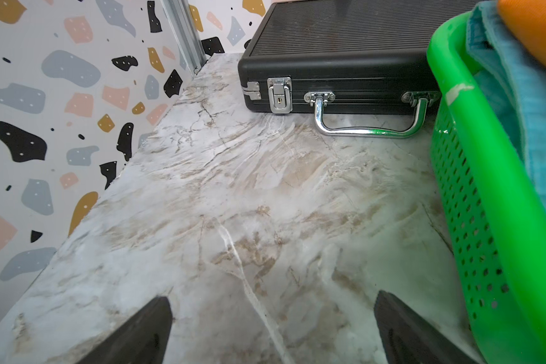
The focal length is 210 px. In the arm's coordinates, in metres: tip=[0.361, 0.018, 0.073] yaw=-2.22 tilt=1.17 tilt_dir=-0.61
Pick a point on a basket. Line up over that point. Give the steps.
Basket: pixel (520, 281)
Spot straight below the gripper: (285, 325)
Gap right in the image ~ 0.085 m
Gap up in the image ~ -0.002 m
Image right, in the arm's axes = (cos(yaw), sin(yaw)) = (cos(-2.22), sin(-2.22)) = (-0.605, -0.797)
Image up, in the arm's axes = (-sin(yaw), cos(yaw)) = (0.797, -0.605)
Move = gap right * image right + gap up * image up = 0.085 * (-0.605, -0.797) + (-0.002) * (0.797, -0.605) = (-0.053, -0.067) m
Goal = tip + move = (0.361, 0.018) + (-0.053, -0.067) = (0.308, -0.049) m
Length of the move = sqrt((-0.053)**2 + (-0.067)**2) = 0.085 m
Lined up already (within 0.02 m)? 0.085 >= 0.02, so no
